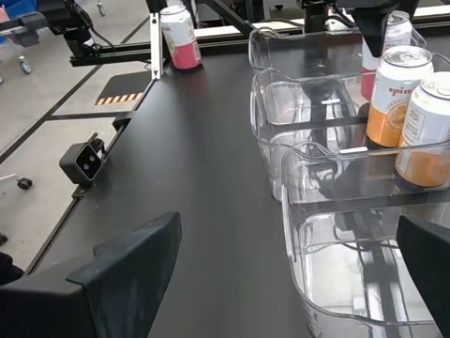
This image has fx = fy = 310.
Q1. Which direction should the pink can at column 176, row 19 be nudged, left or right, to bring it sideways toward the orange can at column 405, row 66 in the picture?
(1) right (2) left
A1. 1

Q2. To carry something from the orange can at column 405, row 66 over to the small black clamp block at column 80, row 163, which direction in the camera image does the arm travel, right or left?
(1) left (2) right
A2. 1

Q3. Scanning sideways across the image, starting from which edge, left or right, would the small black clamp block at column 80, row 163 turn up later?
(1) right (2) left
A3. 1

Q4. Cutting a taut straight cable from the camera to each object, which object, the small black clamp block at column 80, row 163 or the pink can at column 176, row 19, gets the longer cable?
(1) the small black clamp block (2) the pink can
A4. 2

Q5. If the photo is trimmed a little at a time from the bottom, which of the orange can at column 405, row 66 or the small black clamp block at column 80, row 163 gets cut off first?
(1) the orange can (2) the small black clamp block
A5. 2

